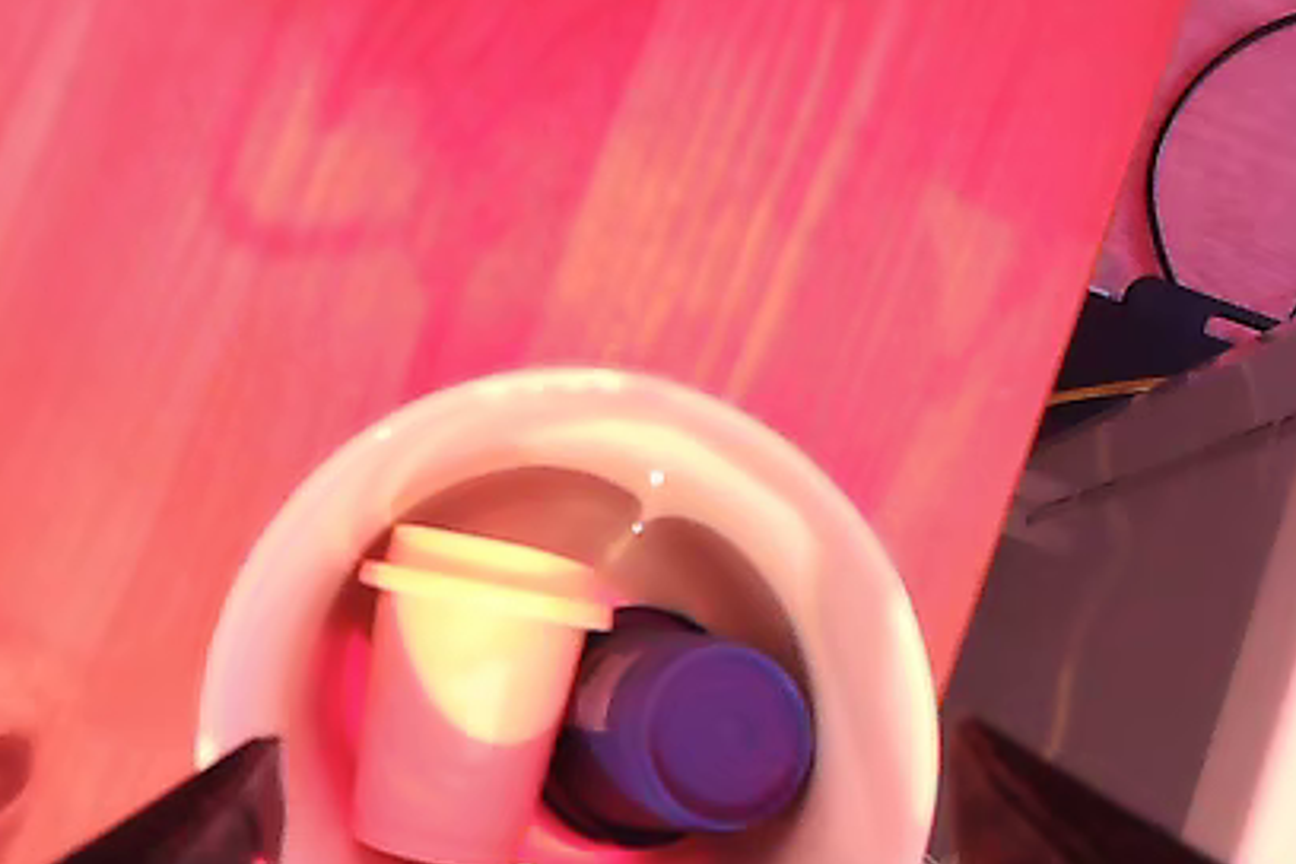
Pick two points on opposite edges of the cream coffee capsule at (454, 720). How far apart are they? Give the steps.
Physical size ≈ 4.2 cm
Opposite edges: (419, 862), (499, 542)
Size in the image = √((499 − 419)² + (862 − 542)²) = 330 px
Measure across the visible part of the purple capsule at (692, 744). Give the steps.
Physical size ≈ 3.3 cm
Opposite edges: (570, 708), (807, 779)
Size in the image = √((807 − 570)² + (779 − 708)²) = 247 px
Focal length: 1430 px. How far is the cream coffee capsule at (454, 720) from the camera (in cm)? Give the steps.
Distance = focal length × physical size / size in the image = 1430 × 4.2 / 330 = 18.2 cm
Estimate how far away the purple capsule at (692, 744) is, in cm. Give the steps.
Distance = focal length × physical size / size in the image = 1430 × 3.3 / 247 = 19.1 cm
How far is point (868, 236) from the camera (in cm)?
24.7
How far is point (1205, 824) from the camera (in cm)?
24.1
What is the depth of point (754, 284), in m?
0.245
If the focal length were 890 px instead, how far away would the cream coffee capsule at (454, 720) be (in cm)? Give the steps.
Distance = focal length × physical size / size in the image = 890 × 4.2 / 330 = 11.3 cm
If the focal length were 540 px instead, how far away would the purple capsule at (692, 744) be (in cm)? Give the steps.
Distance = focal length × physical size / size in the image = 540 × 3.3 / 247 = 7.2 cm
